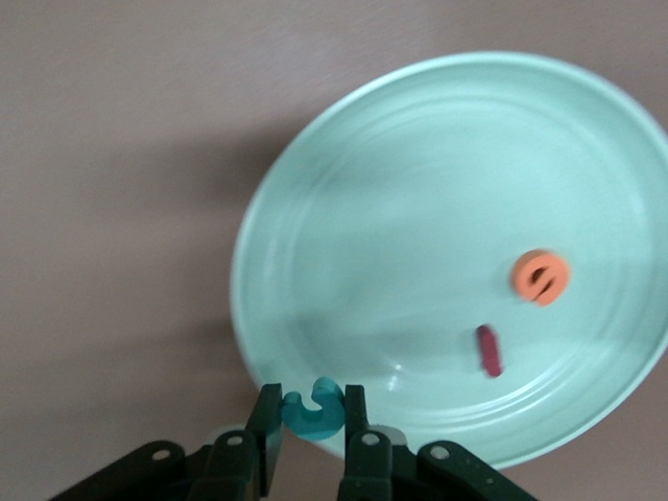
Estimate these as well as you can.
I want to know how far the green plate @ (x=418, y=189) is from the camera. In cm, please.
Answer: 17.6 cm
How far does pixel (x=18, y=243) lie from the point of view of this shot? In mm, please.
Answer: 181 mm
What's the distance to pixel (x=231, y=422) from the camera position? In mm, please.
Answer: 219 mm
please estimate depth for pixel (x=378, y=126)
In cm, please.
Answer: 16.0 cm
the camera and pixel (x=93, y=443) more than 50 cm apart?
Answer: Nope
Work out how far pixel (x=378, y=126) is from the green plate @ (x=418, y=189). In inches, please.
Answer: 1.3 in
